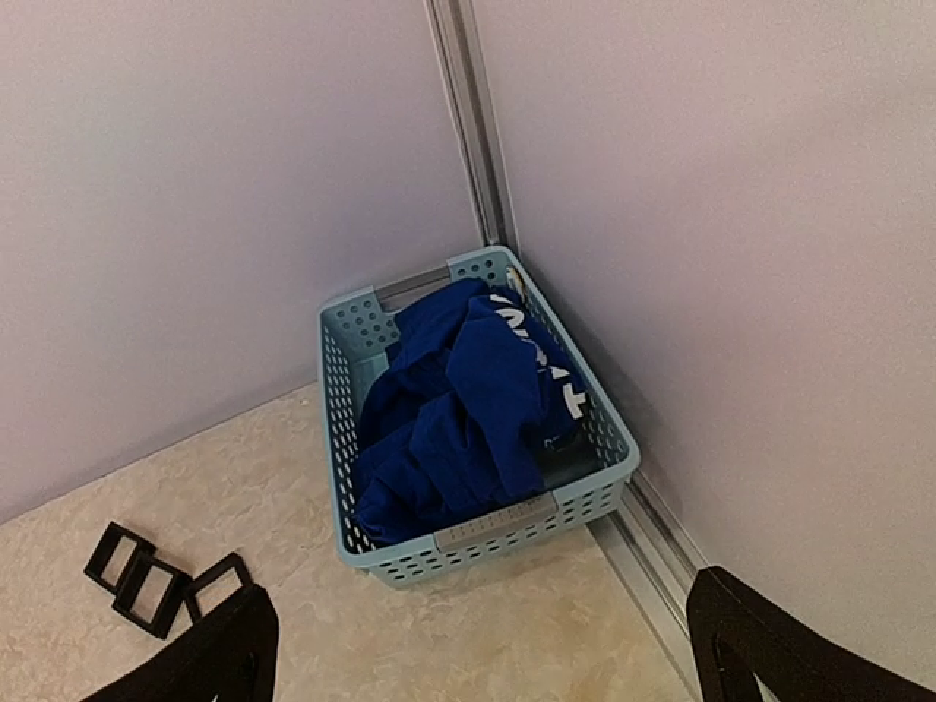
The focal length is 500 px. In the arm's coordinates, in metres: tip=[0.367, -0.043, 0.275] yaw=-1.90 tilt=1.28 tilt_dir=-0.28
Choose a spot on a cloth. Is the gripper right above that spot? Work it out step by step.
Cloth: pixel (478, 391)
Spot straight below the gripper: below the image
Gap right in the image: about -0.018 m
Gap up in the image: about 0.192 m
Image right, in the arm's axes = (cos(yaw), sin(yaw)) = (cos(-1.90), sin(-1.90)) = (-0.323, -0.946)
Image up, in the arm's axes = (-sin(yaw), cos(yaw)) = (0.946, -0.323)
Move = gap right * image right + gap up * image up = -0.018 * (-0.323, -0.946) + 0.192 * (0.946, -0.323) = (0.187, -0.045) m
Goal = tip + move = (0.367, -0.043) + (0.187, -0.045) = (0.554, -0.088) m
Distance to move = sqrt(0.187^2 + (-0.045)^2) = 0.192 m
Lined up (within 0.02 m)? 0.192 >= 0.02, so no
